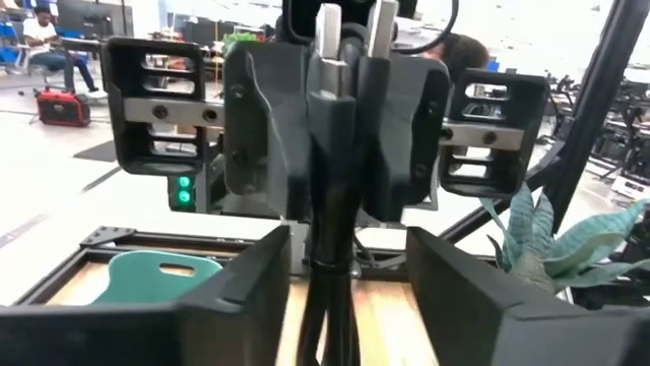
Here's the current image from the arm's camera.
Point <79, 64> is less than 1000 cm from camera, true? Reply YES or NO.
YES
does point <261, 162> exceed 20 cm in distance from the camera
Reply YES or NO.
NO
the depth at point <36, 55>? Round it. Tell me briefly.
In camera coordinates, point <36, 55> has a depth of 422 cm.
